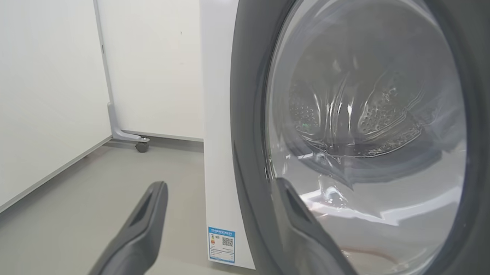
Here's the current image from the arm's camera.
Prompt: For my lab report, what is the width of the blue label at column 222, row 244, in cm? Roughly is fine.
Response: around 6 cm

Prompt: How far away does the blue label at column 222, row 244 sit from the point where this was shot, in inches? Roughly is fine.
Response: around 25 in

